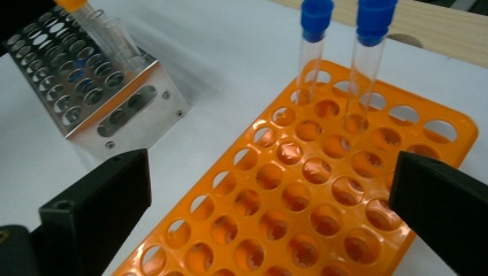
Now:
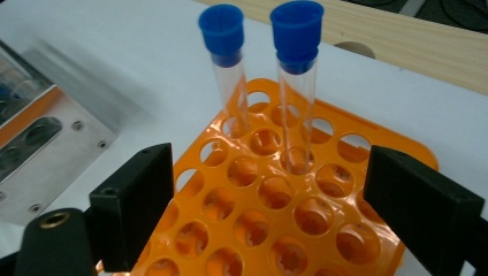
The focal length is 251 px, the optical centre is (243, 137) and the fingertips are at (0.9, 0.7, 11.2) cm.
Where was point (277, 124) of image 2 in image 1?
[338, 96]
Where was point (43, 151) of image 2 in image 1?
[141, 113]
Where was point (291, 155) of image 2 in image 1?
[349, 120]
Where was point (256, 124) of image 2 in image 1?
[319, 96]
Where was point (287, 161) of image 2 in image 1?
[344, 126]
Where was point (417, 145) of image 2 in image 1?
[459, 114]
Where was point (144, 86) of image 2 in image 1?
[212, 69]
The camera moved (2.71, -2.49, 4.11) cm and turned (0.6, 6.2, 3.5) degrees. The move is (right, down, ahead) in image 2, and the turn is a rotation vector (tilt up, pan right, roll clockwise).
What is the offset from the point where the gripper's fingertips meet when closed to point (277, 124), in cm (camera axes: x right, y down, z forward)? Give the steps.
In image 1: (338, 96)
Lens distortion: small
With the camera's turn undone = (338, 96) rotated by (-0.6, -6.2, -3.5) degrees = (305, 95)
Disparity in y = 95 − 124 = -29 px
Pixels from centre = 95 − 137 = -42 px
Depth = (focal length × move down − pixels from centre × move ahead) ÷ disparity = (251 × (-2.49) − (-42) × 4.11) ÷ (-29) = (-624.99 − (-172.62)) ÷ (-29) = -452.37 ÷ (-29) = 15.6 cm
Right of the camera = (x − centre x) × depth ÷ focal length = (277 − 243) × 15.6 ÷ 251 = 2.1 cm
Down from the camera = (y − centre y) × depth ÷ focal length = (124 − 137) × 15.6 ÷ 251 = -0.8 cm
From the fingertips = (right, down, depth) − fingertips = (2.1, -0.8, 15.6) − (0.9, 0.7, 11.2) = (1.2, -1.5, 4.4) cm
Between the fingers? no
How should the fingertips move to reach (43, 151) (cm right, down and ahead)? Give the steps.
In image 1: (141, 113)
Lens distortion: small
With the camera's turn undone = (141, 113) rotated by (-0.6, -6.2, -3.5) degrees = (107, 122)
Disparity in x = 107 − 43 = 64 px
Pixels from centre = 107 − 243 = -136 px
Depth = (focal length × move right − pixels from centre × move ahead) ÷ disparity = (251 × 2.71 − (-136) × 4.11) ÷ 64 = (680.21 − (-558.96)) ÷ 64 = 1239.17 ÷ 64 = 19.4 cm
Right of the camera ≈ -15.7 cm
Down from the camera ≈ 1.1 cm
From the fingertips = (right, down, depth) − fingertips = (-15.7, 1.1, 19.4) − (0.9, 0.7, 11.2) = (-16.6, 0.4, 8.2) cm
Between the fingers? no
